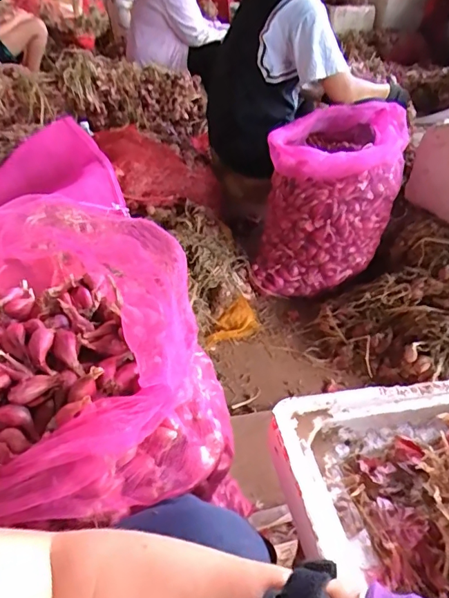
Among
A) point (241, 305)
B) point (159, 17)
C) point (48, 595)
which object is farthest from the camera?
point (159, 17)

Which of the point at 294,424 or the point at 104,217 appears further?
the point at 104,217

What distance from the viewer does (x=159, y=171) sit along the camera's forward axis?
4.643ft

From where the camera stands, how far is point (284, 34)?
54.06 inches

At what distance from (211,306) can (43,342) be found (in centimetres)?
75.8

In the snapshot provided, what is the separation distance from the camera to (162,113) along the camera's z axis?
2.02 metres

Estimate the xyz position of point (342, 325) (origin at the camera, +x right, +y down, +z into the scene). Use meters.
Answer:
(0.300, 0.067, 1.204)

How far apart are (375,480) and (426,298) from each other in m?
0.82

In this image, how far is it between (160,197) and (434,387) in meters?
1.10

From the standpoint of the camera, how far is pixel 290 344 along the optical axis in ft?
3.93

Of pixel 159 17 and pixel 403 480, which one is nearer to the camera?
pixel 403 480

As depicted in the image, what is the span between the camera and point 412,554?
38.0cm

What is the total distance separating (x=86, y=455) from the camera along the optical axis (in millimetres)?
388

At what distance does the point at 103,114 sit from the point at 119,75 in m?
0.17

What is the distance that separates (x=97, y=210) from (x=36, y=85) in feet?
3.50

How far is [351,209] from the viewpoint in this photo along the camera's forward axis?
45.59 inches

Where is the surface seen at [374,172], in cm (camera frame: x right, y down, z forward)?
(36.7, -30.9, 116.5)

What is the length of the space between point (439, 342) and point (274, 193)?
544 millimetres

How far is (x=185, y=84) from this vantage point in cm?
211.1

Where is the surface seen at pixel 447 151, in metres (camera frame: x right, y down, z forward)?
(0.599, -0.396, 1.274)

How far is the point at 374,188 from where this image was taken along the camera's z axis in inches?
46.22

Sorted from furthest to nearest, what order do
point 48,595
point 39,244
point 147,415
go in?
point 39,244 → point 147,415 → point 48,595

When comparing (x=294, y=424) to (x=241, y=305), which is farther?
(x=241, y=305)
